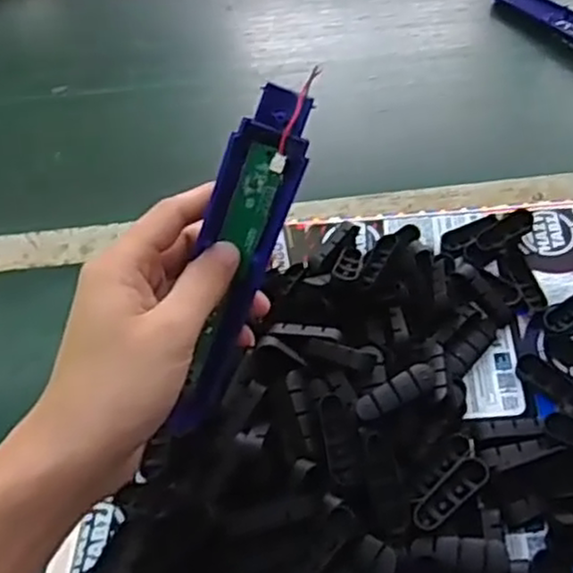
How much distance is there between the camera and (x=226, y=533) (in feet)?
1.23

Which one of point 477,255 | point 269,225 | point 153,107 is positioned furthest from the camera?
point 153,107

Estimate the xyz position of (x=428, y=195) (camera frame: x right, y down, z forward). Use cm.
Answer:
(11.5, -7.3, 54.8)

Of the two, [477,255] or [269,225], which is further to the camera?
[477,255]

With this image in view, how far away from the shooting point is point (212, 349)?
0.38 m

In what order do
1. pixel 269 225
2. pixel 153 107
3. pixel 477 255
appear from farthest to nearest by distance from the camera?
1. pixel 153 107
2. pixel 477 255
3. pixel 269 225

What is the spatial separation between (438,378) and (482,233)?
0.13 meters

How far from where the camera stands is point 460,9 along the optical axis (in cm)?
70.2

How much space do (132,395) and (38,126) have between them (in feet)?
1.46

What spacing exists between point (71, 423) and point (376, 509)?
0.517 ft

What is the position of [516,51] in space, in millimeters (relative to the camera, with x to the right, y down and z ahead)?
(232, -237, 655)

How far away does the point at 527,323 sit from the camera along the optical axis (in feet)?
1.50

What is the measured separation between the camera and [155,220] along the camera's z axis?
34.9cm

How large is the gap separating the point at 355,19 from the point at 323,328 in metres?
0.42

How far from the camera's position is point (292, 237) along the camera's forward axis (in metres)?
0.53

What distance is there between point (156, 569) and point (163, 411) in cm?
11.4

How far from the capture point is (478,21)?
687 millimetres

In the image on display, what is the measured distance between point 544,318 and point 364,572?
0.19 meters

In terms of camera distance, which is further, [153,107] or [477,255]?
[153,107]

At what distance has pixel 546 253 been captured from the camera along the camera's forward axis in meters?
0.49

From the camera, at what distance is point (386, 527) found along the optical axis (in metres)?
0.37

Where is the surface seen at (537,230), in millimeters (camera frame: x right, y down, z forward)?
(187, -41, 498)
